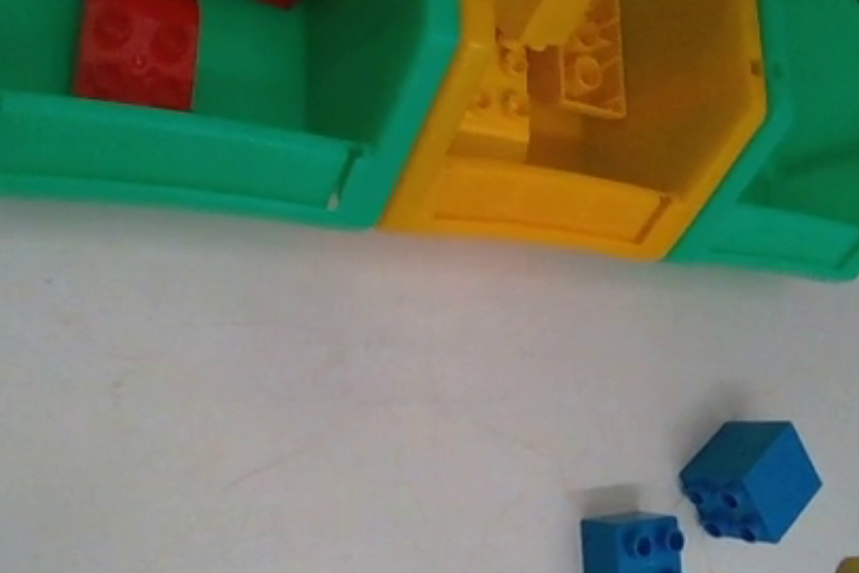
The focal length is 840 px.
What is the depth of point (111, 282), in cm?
24.1
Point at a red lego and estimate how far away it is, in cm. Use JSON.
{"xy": [140, 30], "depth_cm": 23.3}
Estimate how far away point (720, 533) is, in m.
0.337
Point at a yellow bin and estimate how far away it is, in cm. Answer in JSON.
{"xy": [618, 189], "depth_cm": 28.1}
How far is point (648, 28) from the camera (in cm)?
31.1
